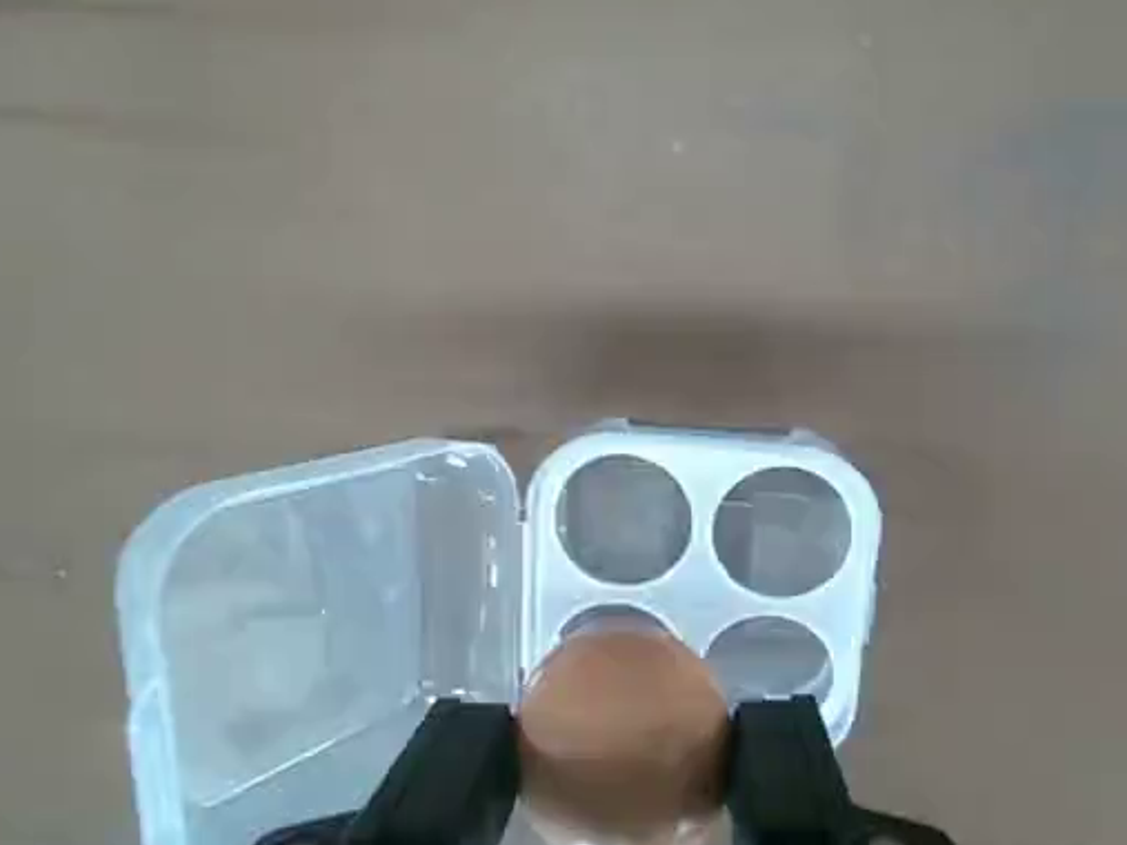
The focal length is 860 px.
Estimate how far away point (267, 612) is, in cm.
21.0
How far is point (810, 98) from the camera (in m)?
0.251
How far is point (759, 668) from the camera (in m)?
0.274
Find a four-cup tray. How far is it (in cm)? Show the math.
Location: (707, 550)
Endpoints: (523, 537), (874, 597)
Size in the image = √((874 − 523)² + (597 − 537)²) = 356 px
Actual size ≈ 10.5 cm
Depth = focal length × actual size / size in the image = 860 × 10.5 / 356 = 25.4 cm
